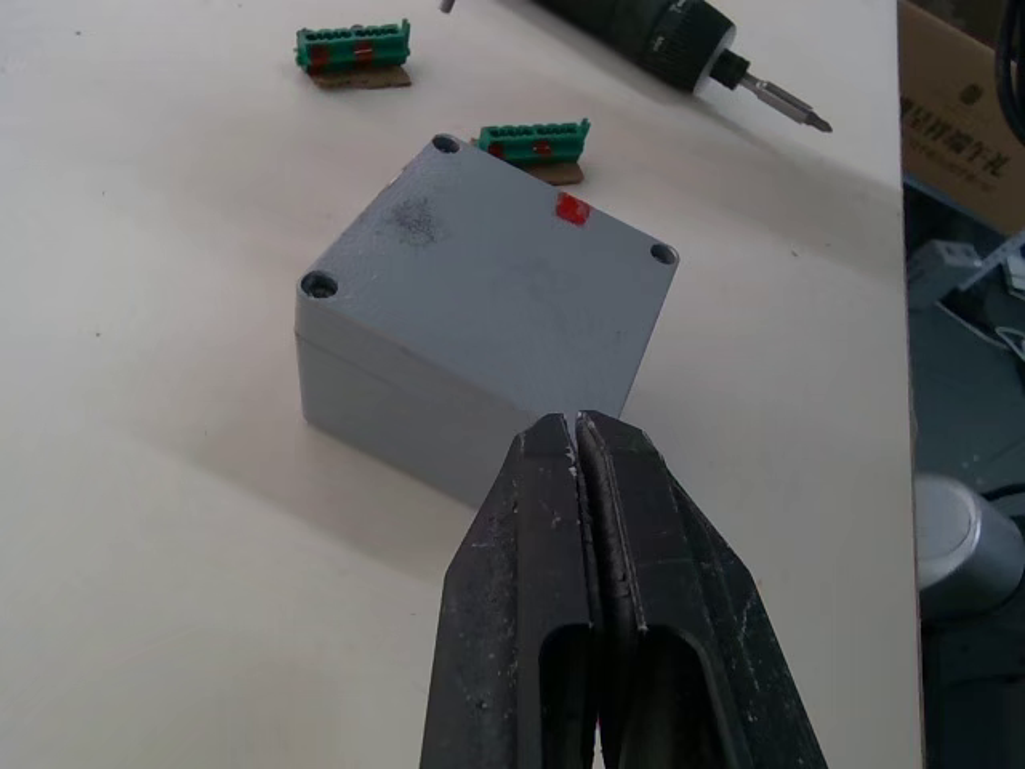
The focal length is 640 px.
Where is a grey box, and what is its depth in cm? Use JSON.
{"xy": [482, 303], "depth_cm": 14.8}
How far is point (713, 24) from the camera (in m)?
0.301
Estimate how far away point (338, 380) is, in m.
0.155
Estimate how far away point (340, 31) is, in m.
0.255
